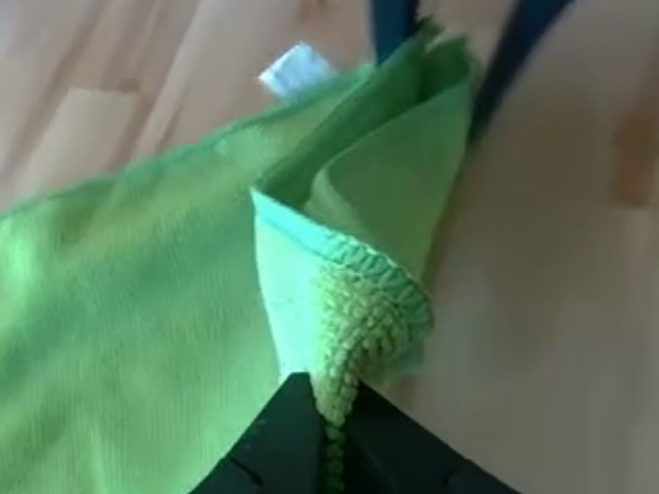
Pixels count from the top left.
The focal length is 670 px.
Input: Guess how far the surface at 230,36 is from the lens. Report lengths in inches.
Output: 10.8 inches
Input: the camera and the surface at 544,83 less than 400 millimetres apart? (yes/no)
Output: yes
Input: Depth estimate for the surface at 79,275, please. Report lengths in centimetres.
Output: 22.8 centimetres
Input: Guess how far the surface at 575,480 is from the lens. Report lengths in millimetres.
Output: 175 millimetres
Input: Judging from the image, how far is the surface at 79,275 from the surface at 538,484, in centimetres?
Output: 16.0 centimetres
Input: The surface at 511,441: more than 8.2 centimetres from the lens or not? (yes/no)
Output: yes
